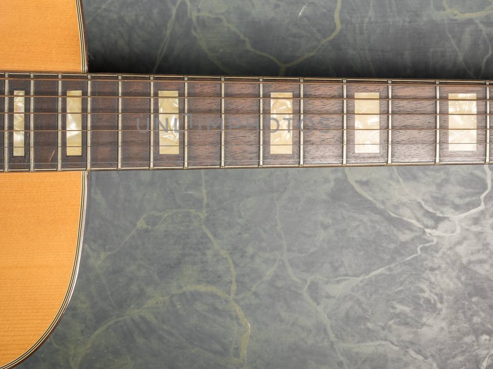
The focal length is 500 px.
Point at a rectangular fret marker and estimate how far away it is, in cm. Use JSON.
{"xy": [18, 123], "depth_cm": 27.9}
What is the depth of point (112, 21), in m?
0.329
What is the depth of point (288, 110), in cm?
29.4
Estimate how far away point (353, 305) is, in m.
0.338
